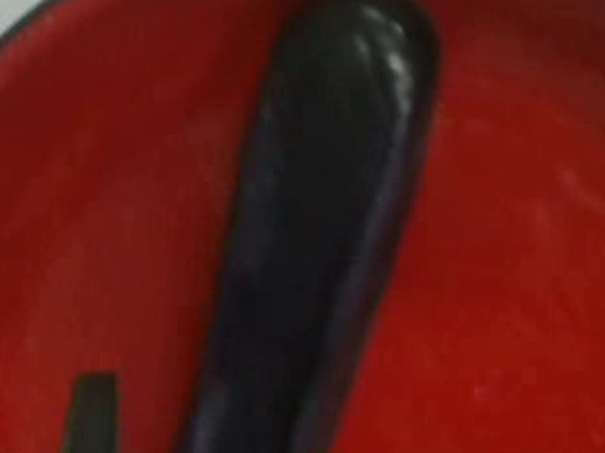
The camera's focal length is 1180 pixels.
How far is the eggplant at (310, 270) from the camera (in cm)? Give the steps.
True size ≈ 3.7 cm
Endpoints: (224, 244), (383, 292)
Size in pixels = √((383 − 224)² + (292 − 244)²) = 166 px
Distance from the camera = focal length × true size / size in pixels = 1180 × 3.7 / 166 = 26.3 cm
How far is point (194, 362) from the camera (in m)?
0.295
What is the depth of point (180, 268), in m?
0.299
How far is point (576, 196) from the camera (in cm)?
28.1
